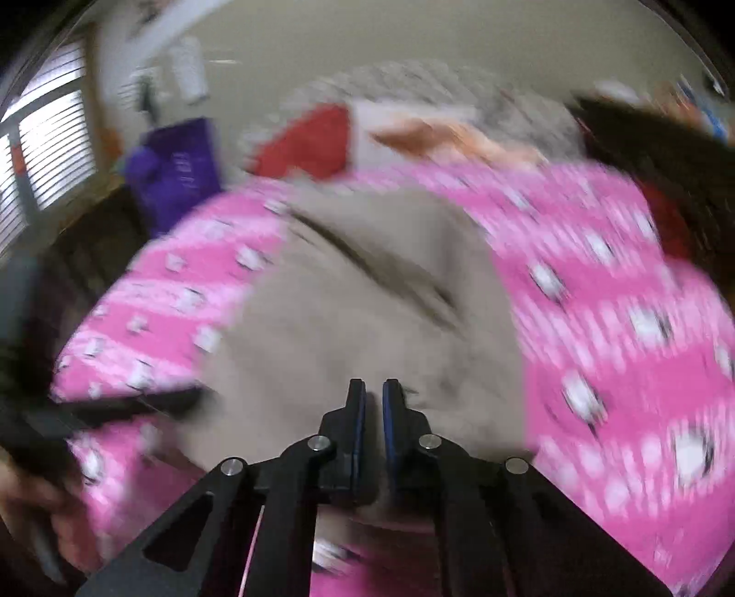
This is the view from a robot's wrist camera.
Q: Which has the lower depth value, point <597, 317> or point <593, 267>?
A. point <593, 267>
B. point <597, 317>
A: B
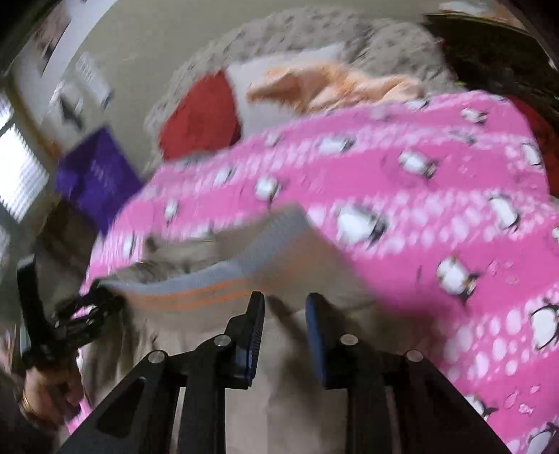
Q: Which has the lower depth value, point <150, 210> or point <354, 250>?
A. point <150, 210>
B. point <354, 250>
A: B
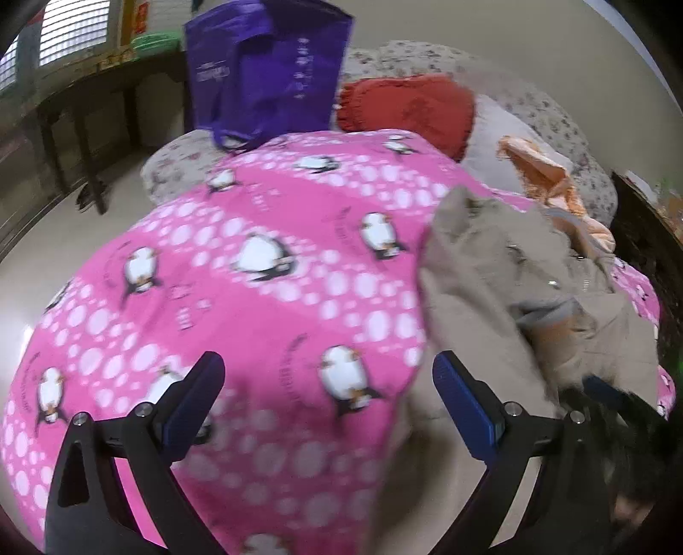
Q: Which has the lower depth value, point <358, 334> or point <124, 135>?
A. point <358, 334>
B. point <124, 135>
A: A
